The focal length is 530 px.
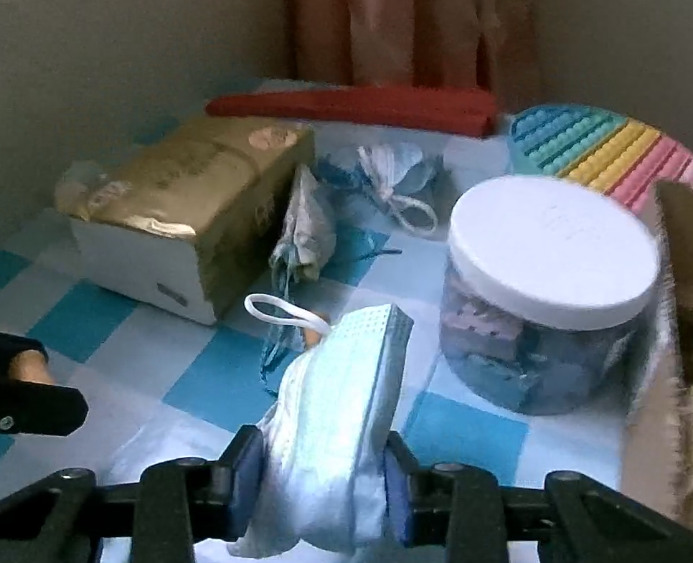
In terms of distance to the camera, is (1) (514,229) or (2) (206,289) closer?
(1) (514,229)

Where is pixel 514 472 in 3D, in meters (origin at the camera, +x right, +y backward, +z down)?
(0.073, -0.213, 0.081)

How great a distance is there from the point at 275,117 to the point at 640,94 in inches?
35.26

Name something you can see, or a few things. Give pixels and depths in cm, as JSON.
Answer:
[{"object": "plug", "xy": [29, 364], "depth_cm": 17.4}, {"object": "folded light blue face mask", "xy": [340, 400], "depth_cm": 13.7}]

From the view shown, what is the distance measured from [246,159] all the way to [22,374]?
0.583ft

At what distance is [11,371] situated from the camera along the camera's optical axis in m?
0.171

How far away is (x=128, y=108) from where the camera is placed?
17.98 inches

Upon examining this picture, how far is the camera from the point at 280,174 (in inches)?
12.13

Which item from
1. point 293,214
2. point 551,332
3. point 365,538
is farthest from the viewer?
point 293,214

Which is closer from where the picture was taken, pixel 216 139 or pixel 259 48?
pixel 216 139

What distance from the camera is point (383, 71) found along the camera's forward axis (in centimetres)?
59.1

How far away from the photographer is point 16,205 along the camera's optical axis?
364 millimetres

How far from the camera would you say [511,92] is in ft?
2.947

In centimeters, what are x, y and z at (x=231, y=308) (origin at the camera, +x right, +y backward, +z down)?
(-6.4, -29.4, 1.5)

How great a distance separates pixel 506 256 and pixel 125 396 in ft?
0.628

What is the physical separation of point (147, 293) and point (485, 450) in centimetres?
19.7

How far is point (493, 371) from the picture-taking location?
0.234m

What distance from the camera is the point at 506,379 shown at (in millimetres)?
231
